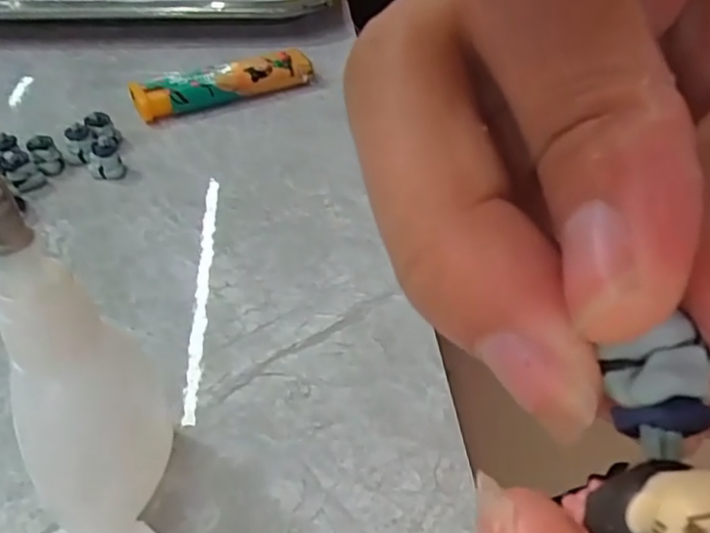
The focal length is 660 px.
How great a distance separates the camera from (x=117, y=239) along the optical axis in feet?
0.722

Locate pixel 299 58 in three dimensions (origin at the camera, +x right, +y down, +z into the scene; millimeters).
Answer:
(-25, -93, 297)

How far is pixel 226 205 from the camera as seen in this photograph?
9.15 inches

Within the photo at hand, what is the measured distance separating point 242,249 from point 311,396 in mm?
63

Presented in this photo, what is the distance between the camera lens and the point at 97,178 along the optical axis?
0.244 metres

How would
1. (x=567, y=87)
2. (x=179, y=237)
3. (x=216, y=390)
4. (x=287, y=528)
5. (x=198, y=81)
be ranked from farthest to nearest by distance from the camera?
(x=198, y=81) > (x=179, y=237) > (x=216, y=390) > (x=287, y=528) > (x=567, y=87)

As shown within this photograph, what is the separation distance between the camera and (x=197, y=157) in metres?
0.256

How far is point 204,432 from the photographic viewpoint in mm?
166

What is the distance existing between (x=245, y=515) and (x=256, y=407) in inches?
1.18

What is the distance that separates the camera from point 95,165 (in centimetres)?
24.0

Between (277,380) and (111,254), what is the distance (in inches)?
3.04

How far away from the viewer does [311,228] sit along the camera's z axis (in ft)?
0.743

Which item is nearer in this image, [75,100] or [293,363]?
[293,363]

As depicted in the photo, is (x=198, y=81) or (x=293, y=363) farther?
(x=198, y=81)

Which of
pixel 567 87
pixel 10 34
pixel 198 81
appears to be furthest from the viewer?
pixel 10 34

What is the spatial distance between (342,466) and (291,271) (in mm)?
71

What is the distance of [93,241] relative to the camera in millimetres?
219

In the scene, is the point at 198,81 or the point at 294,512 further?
the point at 198,81

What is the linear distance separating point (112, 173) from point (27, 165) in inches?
1.10

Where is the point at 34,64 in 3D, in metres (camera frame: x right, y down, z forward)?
(-0.150, -0.095, 0.311)

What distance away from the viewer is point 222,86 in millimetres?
281

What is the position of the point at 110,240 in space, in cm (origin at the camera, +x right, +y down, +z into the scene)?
(-8.1, -0.9, 22.0)

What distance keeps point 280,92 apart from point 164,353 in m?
0.149
